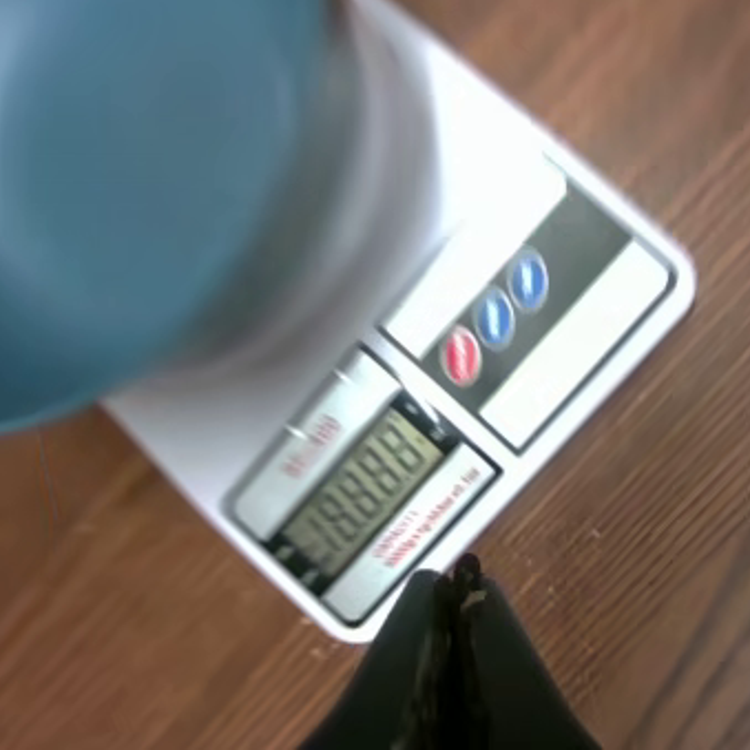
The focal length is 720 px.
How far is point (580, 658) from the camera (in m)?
0.21
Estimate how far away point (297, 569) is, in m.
0.22
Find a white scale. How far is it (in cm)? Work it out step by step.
Pixel: (350, 441)
Edges: (195, 502), (530, 119)
Apparent size = √((530 − 195)² + (502 − 119)²) = 509 px
Real size ≈ 15.1 cm
Distance = focal length × real size ÷ apparent size = 720 × 15.1 ÷ 509 = 21.4 cm
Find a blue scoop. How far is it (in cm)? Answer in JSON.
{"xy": [29, 109], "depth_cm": 21.5}
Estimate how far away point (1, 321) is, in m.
0.20
